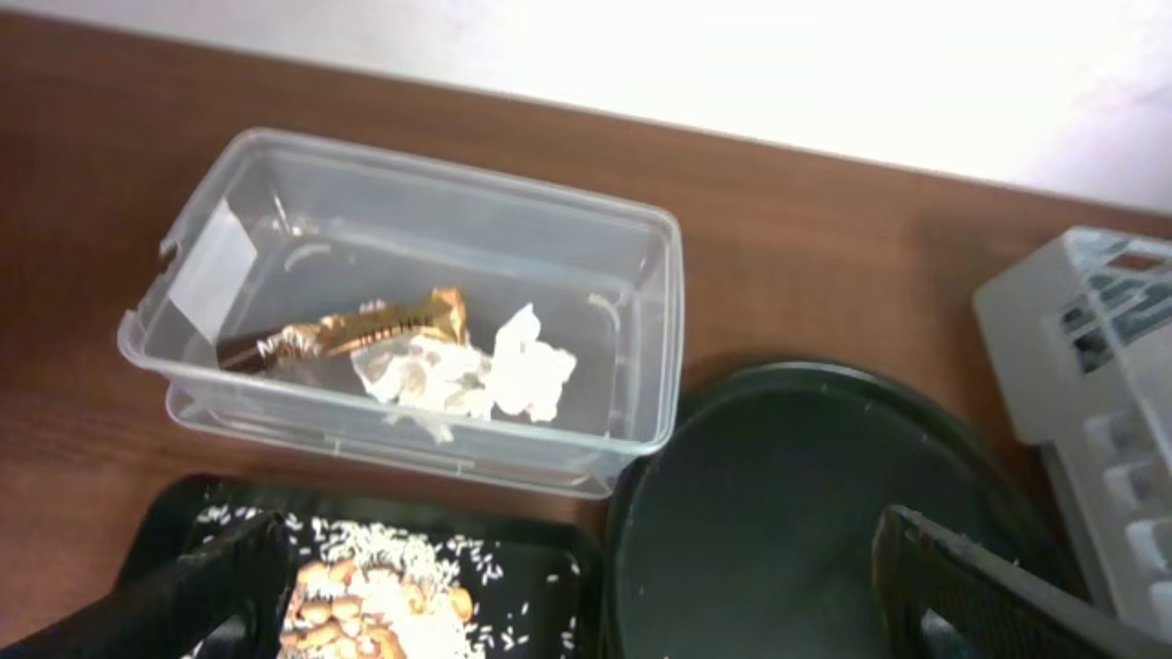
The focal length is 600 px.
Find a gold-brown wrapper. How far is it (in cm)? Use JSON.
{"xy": [332, 337], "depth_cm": 41.2}
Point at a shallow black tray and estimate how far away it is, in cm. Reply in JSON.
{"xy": [539, 550], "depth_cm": 40.0}
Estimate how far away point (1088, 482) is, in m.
0.45
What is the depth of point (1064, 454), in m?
0.47
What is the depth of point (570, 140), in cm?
59.8
